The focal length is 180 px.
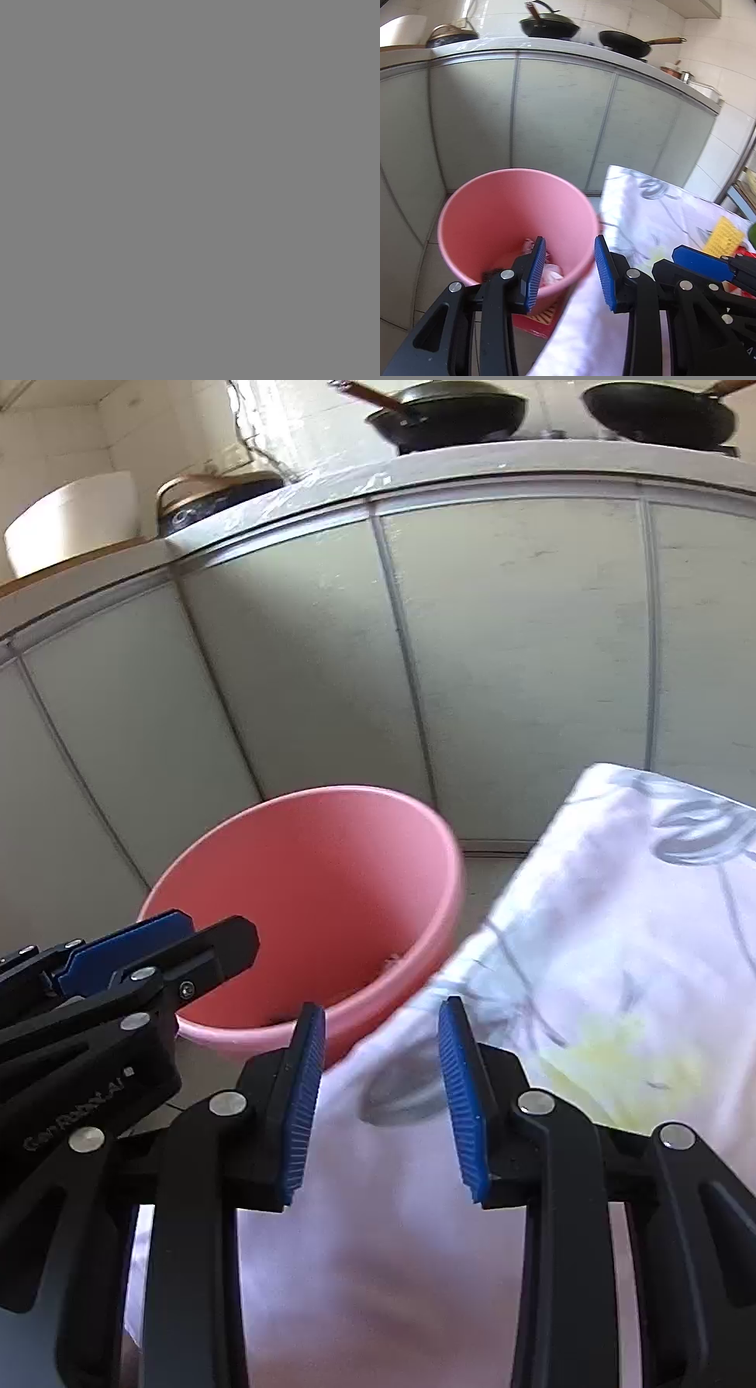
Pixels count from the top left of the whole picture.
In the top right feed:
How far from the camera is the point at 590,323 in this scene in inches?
5.30

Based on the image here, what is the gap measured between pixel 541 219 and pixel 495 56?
2.002ft

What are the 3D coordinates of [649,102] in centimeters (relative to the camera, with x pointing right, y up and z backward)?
(37.6, 40.4, -70.6)

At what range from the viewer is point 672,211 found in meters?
0.308

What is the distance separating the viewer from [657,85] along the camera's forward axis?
652 millimetres

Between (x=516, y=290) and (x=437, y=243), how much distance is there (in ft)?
2.638

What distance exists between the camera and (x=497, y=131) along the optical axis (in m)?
0.686

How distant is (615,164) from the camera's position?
2.972 ft

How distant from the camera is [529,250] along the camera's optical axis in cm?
37.1

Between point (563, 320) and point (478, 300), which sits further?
point (563, 320)

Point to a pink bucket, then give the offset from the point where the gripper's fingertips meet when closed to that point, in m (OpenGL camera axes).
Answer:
(503, 208), offset (-0.128, 0.002, -0.202)

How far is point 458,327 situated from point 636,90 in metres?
0.860

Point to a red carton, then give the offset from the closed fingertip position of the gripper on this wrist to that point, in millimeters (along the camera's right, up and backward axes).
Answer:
[538,323], offset (-68, -245, -165)

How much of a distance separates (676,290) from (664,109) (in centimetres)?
91.1

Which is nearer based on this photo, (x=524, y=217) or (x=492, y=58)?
(x=524, y=217)

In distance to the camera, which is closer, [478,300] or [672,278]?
[478,300]

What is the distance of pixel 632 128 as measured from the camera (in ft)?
2.572

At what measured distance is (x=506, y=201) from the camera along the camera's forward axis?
1.075ft

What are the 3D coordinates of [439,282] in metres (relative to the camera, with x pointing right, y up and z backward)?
(-0.508, -0.359, -0.489)
